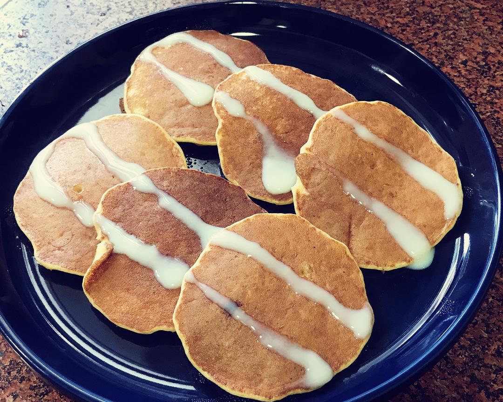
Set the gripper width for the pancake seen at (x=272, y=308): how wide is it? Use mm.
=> around 93 millimeters
